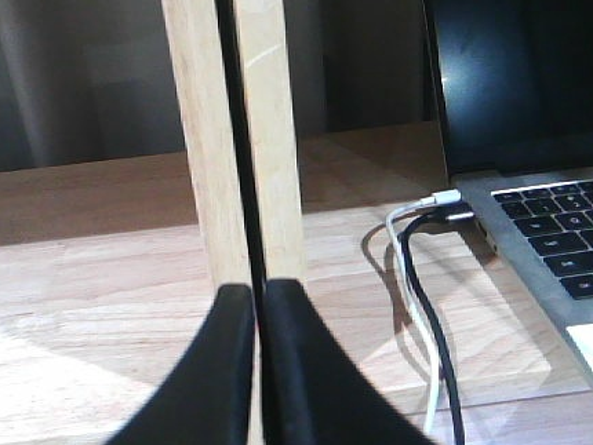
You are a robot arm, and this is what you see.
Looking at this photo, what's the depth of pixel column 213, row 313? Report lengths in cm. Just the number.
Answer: 10.4
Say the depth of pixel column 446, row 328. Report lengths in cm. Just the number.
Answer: 36.5
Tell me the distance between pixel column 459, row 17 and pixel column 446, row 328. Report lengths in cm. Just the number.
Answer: 22.0
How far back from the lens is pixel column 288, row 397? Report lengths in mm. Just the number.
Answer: 83
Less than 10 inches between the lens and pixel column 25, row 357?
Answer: No
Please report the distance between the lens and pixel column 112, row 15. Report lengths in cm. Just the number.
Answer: 59.8
